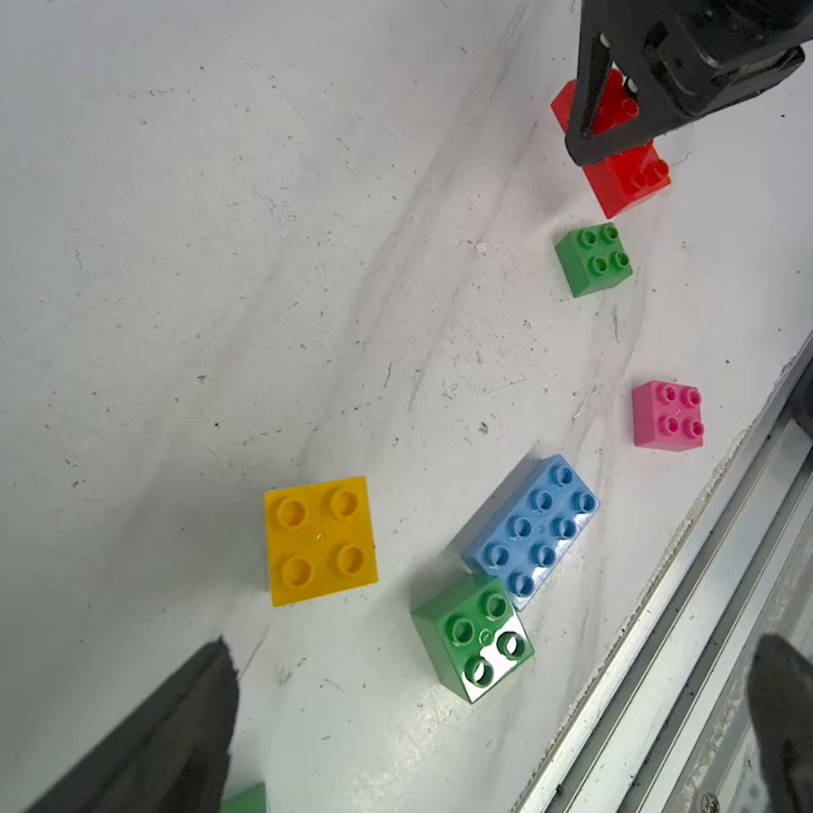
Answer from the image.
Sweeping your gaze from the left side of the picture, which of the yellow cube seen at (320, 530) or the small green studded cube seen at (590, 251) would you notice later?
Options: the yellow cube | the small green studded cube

the small green studded cube

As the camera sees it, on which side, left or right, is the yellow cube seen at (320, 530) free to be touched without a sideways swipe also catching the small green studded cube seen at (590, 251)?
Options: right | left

left

